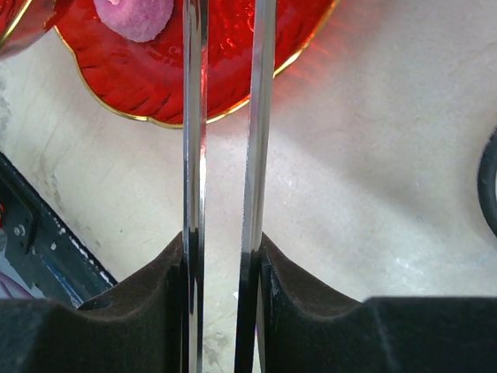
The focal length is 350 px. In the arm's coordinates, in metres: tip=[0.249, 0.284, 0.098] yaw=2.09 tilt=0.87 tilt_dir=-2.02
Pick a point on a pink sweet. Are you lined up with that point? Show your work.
Pink sweet: at (141, 14)
Where the gripper would land if lowered vertically: (298, 201)
Offset right in the picture ≈ -0.098 m
Offset up in the picture ≈ 0.118 m
Picture right, in the arm's axes = (cos(yaw), sin(yaw)) = (cos(2.09), sin(2.09)) = (-0.496, 0.868)
Picture up, in the arm's axes = (-sin(yaw), cos(yaw)) = (-0.868, -0.496)
Move = offset right × picture right + offset up × picture up = -0.098 × (-0.496, 0.868) + 0.118 × (-0.868, -0.496) = (-0.054, -0.144) m
New position = tip + move = (0.249, 0.284) + (-0.054, -0.144) = (0.195, 0.140) m
Length of the move = √((-0.054)² + (-0.144)²) = 0.154 m
Lined up (within 0.02 m)? 0.154 ≥ 0.02, so no
